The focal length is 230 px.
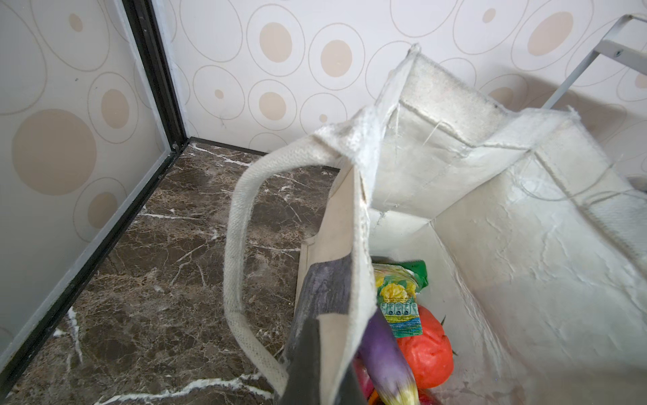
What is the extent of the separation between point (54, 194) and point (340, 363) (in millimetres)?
439

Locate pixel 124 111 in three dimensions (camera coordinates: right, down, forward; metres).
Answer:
(-0.341, -0.149, 0.394)

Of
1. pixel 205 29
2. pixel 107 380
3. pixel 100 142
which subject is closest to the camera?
pixel 107 380

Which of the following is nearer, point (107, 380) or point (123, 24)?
point (107, 380)

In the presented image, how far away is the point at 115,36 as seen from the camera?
35.2 cm

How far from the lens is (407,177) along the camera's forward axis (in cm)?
21.5

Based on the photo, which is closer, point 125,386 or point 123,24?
point 125,386

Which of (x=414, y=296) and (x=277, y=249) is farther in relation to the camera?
(x=277, y=249)

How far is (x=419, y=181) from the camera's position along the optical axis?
22.0 cm

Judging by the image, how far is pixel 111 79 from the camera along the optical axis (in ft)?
1.18

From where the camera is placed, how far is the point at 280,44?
407mm

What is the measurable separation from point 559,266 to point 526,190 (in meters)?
0.07

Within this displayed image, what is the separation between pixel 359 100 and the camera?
471 mm

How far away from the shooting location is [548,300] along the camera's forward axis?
0.20m

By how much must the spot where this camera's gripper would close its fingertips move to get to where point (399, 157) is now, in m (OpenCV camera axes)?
(0.069, -0.087, 0.100)

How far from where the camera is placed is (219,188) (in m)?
0.44

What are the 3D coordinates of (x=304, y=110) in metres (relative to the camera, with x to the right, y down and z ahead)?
(-0.034, -0.186, 0.490)

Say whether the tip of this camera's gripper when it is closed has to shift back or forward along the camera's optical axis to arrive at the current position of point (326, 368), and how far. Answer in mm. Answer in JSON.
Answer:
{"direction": "back", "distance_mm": 34}

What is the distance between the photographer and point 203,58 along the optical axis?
1.408ft

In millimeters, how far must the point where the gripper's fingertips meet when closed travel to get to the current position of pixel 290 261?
293

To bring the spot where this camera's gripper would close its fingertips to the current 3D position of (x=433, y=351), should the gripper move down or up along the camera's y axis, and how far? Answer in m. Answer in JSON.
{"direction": "down", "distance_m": 0.099}

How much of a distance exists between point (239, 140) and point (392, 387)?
0.52m

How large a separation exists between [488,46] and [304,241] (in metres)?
0.45

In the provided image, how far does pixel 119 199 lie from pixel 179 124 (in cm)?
19.2

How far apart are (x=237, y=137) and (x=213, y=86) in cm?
11.0

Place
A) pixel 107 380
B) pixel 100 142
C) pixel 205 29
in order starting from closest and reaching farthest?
pixel 107 380 → pixel 100 142 → pixel 205 29

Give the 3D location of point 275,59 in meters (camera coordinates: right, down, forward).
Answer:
(-0.083, -0.251, 0.424)
